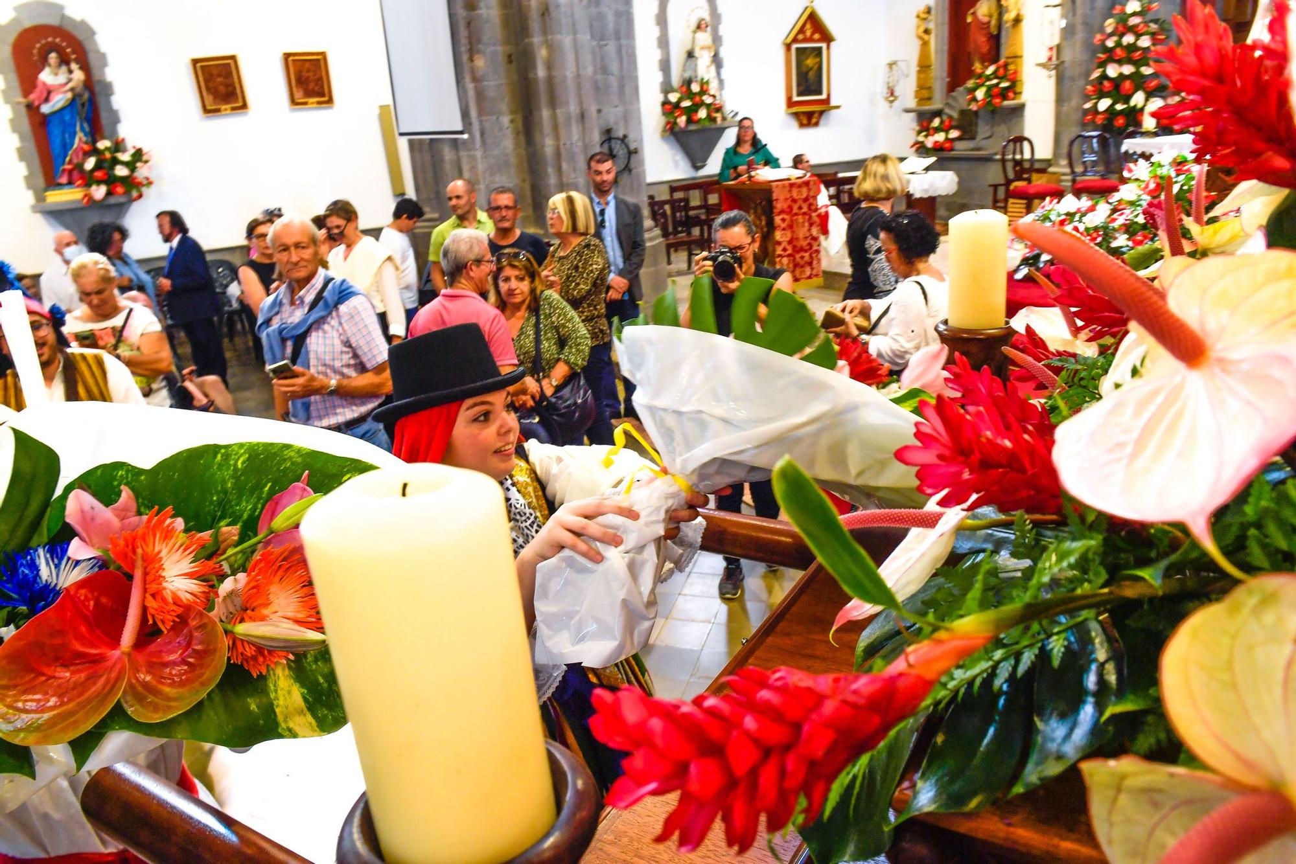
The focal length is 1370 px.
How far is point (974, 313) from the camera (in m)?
2.163
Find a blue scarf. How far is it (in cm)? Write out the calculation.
Pixel: (299, 326)
Edge pixels: (289, 414), (325, 271)
Apparent size = √((325 - 289)² + (414 - 271)²) = 147 px
Actual size ≈ 48.4 cm
Depth = focal length · actual size / apparent size = 1370 · 48.4 / 147 = 451.1 cm
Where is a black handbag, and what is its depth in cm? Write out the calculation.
Pixel: (564, 400)
Edge pixels: (535, 304), (579, 443)
Apparent size = √((579 - 535)² + (443 - 304)²) = 146 px
Actual size ≈ 50.8 cm
Depth = focal length · actual size / apparent size = 1370 · 50.8 / 146 = 476.7 cm
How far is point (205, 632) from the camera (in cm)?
186.2
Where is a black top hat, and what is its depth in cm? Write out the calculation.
Pixel: (442, 370)
Edge pixels: (373, 412), (521, 366)
Apparent size = √((521 - 373)² + (412 - 366)²) = 155 px
Actual size ≈ 32.5 cm
Depth = focal length · actual size / apparent size = 1370 · 32.5 / 155 = 287.3 cm
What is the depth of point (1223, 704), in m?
1.592
